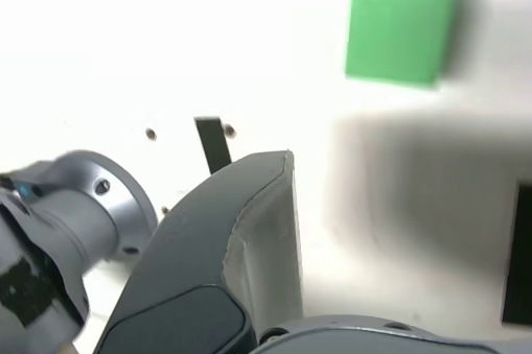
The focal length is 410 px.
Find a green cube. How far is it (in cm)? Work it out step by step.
Location: (401, 27)
Endpoints: (349, 23), (451, 32)
Size in the image = √((451 − 349)² + (32 − 23)²) = 102 px
True size ≈ 4.0 cm
Distance = focal length × true size ÷ size in the image = 410 × 4.0 ÷ 102 = 16.1 cm
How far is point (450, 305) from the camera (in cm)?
27.1
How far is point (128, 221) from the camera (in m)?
0.319
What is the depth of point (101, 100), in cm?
28.8
